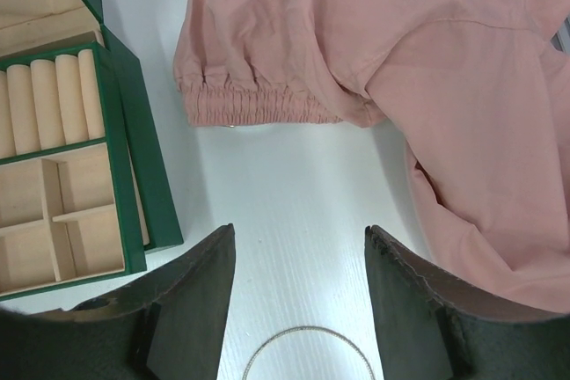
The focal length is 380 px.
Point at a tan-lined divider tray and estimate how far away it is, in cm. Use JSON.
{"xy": [25, 232], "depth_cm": 25.3}
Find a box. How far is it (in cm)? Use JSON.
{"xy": [54, 210], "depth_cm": 25.1}
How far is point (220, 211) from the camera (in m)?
0.322
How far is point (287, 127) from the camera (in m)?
0.327
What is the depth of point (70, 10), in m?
0.265
